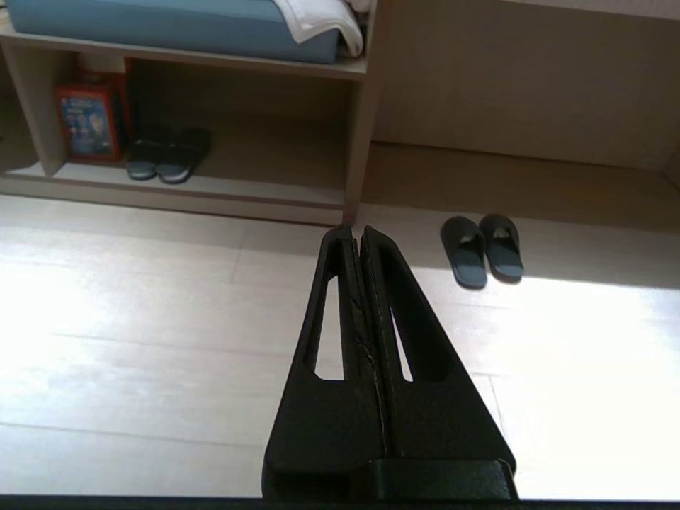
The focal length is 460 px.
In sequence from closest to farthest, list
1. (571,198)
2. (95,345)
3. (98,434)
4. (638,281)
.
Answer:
(98,434), (95,345), (638,281), (571,198)

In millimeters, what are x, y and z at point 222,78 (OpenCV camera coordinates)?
(-385, -575, 1482)

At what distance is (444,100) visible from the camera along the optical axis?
5.123 feet

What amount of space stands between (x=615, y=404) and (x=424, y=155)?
98.4cm

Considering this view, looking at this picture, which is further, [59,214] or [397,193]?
[397,193]

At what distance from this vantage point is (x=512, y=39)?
143.3cm

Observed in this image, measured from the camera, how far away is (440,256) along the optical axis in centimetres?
123.2

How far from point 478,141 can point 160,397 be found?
1.34 m

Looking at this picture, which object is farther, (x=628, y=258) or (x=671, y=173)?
(x=671, y=173)

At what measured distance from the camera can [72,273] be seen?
1.03 m

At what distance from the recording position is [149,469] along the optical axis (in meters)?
0.73

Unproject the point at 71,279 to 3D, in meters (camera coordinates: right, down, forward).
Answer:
(-0.607, 0.055, 1.012)

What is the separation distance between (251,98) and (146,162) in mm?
471

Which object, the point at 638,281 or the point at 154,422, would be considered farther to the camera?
the point at 638,281

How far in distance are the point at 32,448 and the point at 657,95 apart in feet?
6.36

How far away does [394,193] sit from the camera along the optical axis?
142.3 centimetres

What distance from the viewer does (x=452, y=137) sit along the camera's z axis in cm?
164.7

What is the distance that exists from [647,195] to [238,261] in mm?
1381

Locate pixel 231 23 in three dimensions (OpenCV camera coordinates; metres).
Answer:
(-0.229, -0.493, 0.962)

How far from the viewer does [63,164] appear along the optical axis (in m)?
1.21

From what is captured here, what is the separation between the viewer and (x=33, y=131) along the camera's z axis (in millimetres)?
1085

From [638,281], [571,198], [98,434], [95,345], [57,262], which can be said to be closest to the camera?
[98,434]

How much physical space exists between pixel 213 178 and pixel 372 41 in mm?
562
